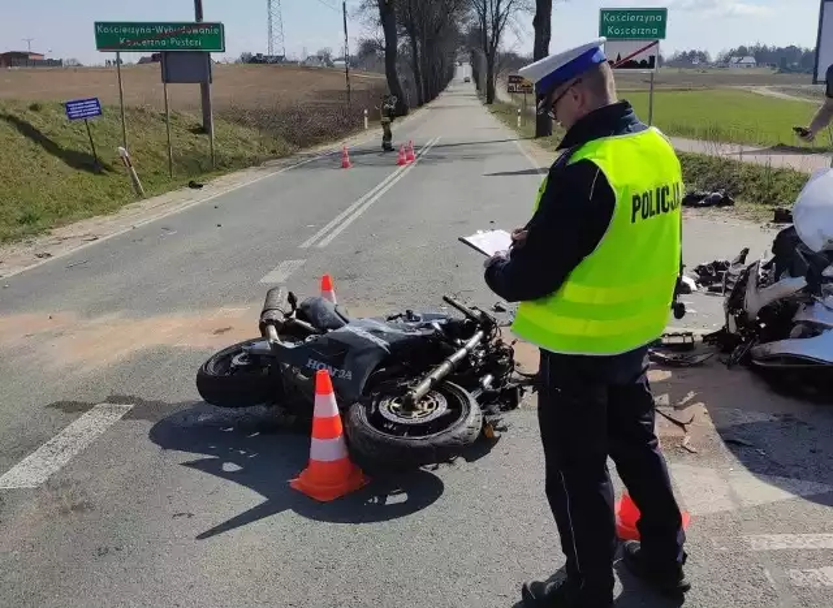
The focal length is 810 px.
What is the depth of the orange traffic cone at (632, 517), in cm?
352.9
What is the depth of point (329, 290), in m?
6.184
